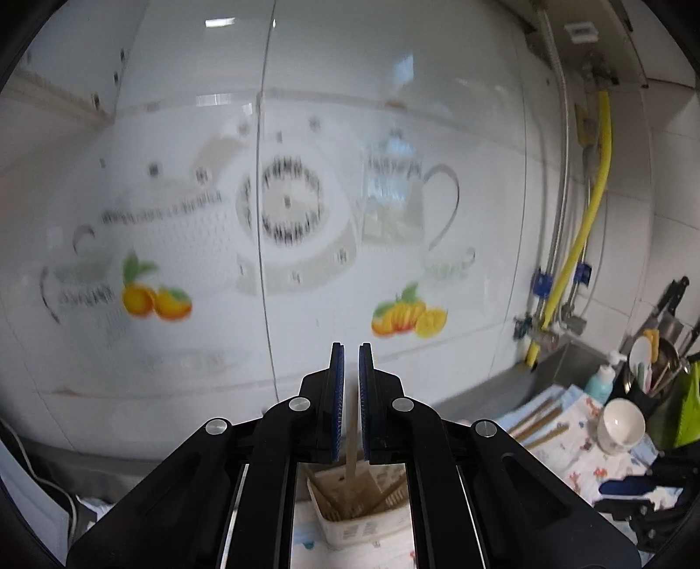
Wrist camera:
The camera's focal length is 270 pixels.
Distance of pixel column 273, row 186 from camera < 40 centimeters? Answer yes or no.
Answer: yes
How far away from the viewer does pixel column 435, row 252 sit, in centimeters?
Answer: approximately 26.6 centimeters
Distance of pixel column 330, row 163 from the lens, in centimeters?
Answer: approximately 19.8 centimeters
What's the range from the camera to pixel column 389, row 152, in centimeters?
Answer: approximately 21.4 centimeters
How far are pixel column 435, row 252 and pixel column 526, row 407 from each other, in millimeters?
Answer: approximately 452 millimeters
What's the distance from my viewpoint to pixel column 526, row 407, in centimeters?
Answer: approximately 44.7 centimeters
